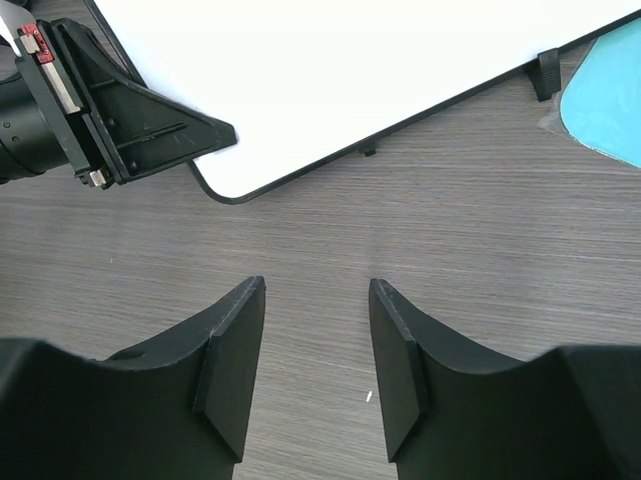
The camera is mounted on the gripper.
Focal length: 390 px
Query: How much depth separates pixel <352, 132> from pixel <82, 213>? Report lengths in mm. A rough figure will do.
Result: 110 mm
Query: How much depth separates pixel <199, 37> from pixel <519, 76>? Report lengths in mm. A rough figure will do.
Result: 49 mm
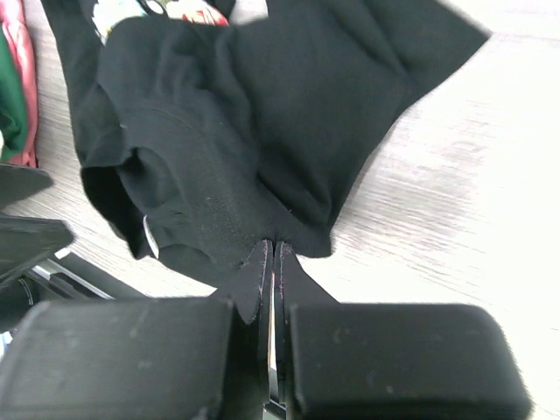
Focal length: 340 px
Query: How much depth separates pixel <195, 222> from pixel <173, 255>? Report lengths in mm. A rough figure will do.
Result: 61 mm
